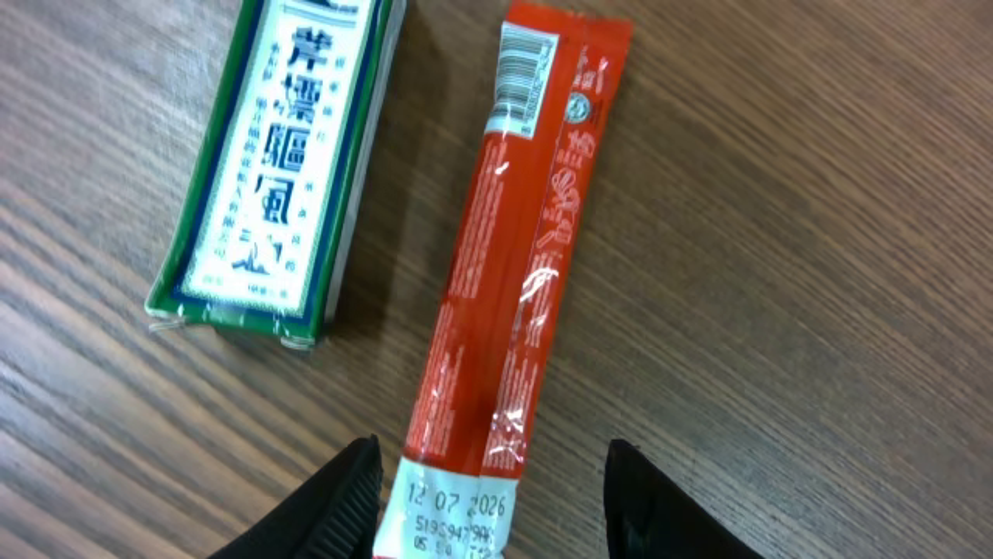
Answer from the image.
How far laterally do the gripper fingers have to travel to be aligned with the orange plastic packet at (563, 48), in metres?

Approximately 0.019 m to the right.

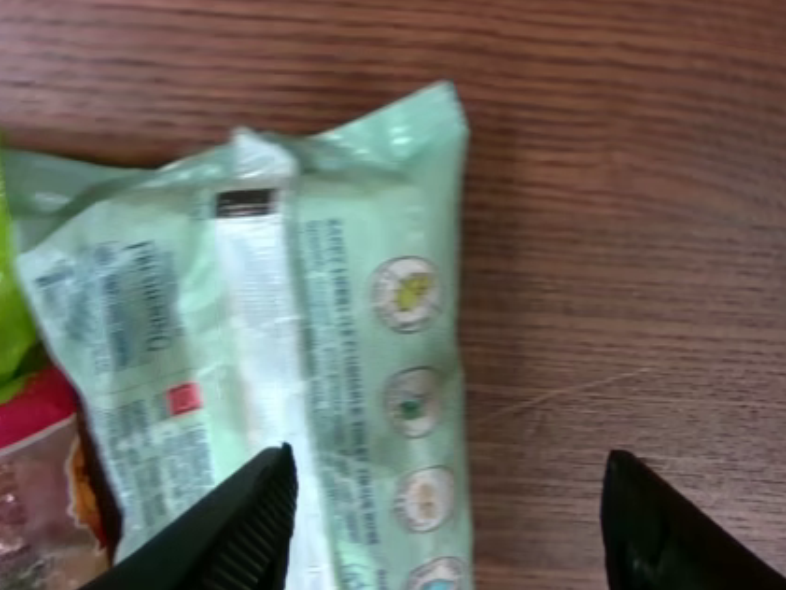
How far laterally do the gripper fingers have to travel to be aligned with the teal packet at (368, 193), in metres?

Approximately 0.013 m to the left.

